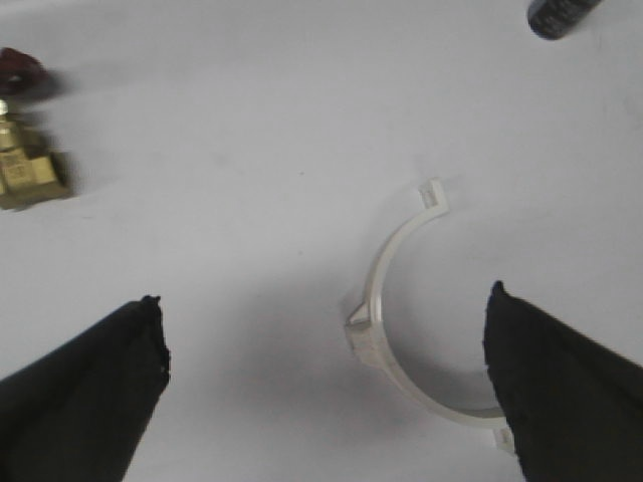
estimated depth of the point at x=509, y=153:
30.6 cm.
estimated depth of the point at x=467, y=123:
30.7 cm.
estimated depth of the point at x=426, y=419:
27.1 cm.
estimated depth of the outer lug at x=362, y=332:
26.0 cm.
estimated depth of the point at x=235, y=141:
28.8 cm.
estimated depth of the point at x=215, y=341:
26.6 cm.
